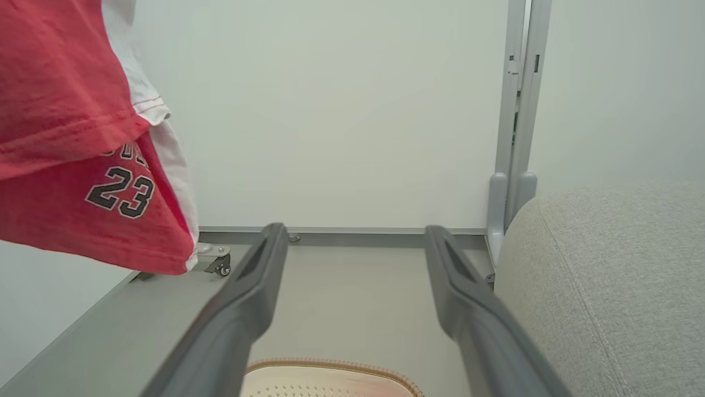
<question>I need the depth offset of the spot at (343, 282) relative to the spot at (266, 260), please. No need to be exact.</question>
<answer>799 mm</answer>
<question>I need the depth offset of the spot at (259, 180) relative to the spot at (546, 388), please. No need to be exact.</question>
<answer>912 mm</answer>
<question>I need the depth offset of the spot at (178, 91) relative to the spot at (666, 360), please. No need to be exact.</question>
<answer>644 mm</answer>
<question>what depth is the spot at (568, 98) at
No need to be exact.</question>
<answer>746 mm</answer>
<question>Quick check: how far is the spot at (546, 388) from the spot at (259, 180)? No need to be exact.</question>
<answer>963 mm</answer>
<question>How far is the spot at (568, 98) located from the spot at (343, 282)? No need to be exact.</question>
<answer>664 mm</answer>
